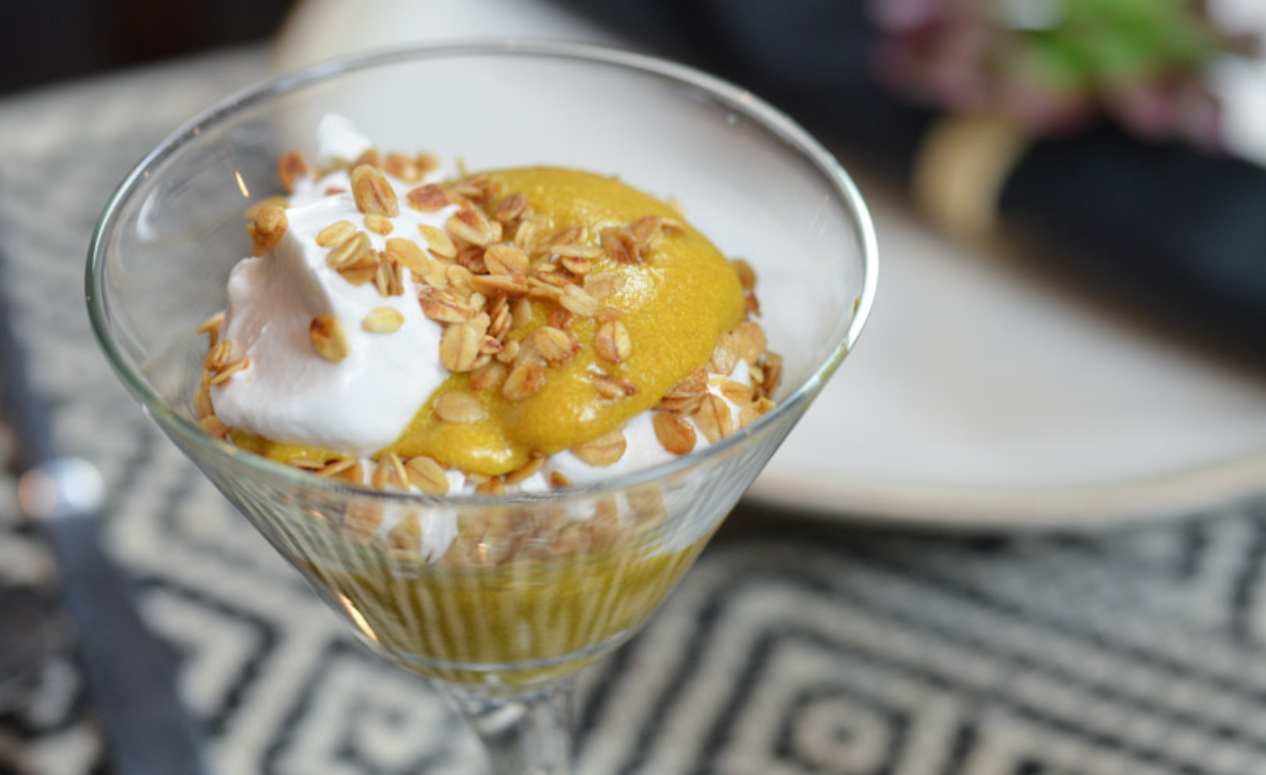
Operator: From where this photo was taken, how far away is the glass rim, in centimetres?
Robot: Around 28.0 centimetres
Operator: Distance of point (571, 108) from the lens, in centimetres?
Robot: Around 29.3 centimetres
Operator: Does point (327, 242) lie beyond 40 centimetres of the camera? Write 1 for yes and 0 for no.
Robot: 0
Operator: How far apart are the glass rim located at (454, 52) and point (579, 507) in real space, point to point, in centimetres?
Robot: Around 8.6 centimetres
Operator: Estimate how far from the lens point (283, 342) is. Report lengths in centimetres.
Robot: Around 23.6 centimetres
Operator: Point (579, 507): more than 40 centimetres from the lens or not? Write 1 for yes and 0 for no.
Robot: 0
